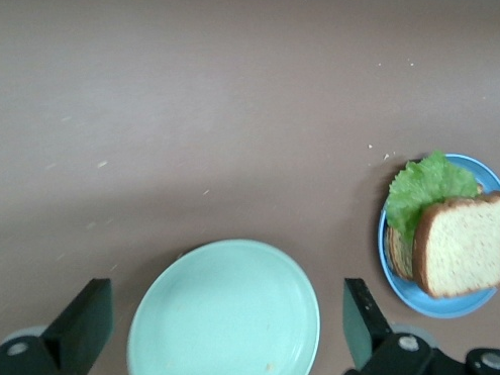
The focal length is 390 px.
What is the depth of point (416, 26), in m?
0.49
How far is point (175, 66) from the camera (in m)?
0.41
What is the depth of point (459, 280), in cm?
43.5
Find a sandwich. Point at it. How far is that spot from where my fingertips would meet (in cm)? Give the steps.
Where the fingertips would meet: at (229, 286), depth ~ 16.4 cm
Sandwich: at (458, 241), depth ~ 43.0 cm
Ahead = object depth - fingertip depth = 43.0 - 16.4 = 26.6 cm
Right of the fingertips ~ 23.6 cm
Down from the fingertips ~ 5.1 cm
Total distance = sqrt(ahead**2 + right**2 + down**2) = sqrt(26.6**2 + 23.6**2 + 5.1**2) = 35.9 cm
